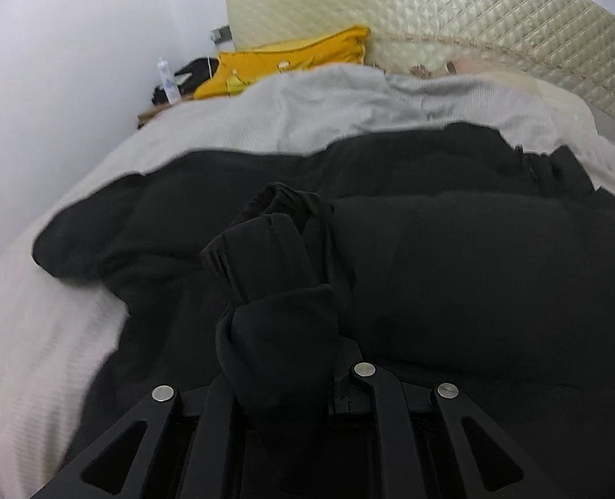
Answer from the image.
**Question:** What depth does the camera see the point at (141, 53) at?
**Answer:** 36.7 inches.

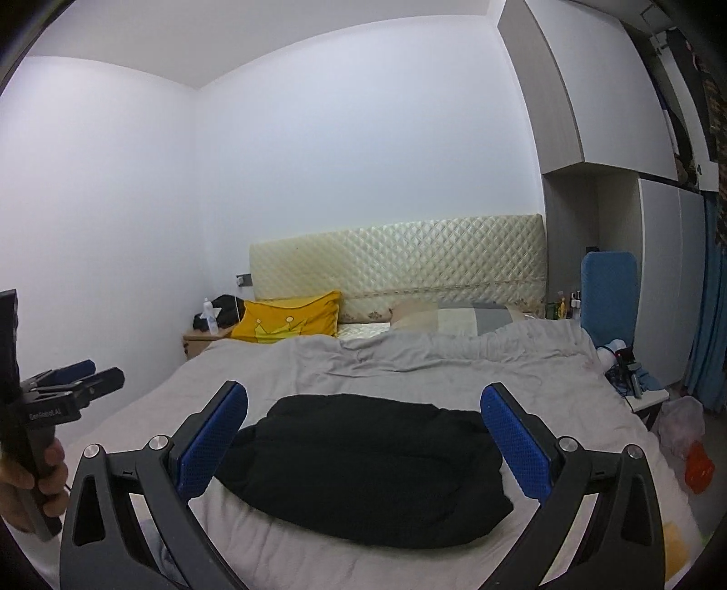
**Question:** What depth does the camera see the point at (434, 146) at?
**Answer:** 53.3 inches.

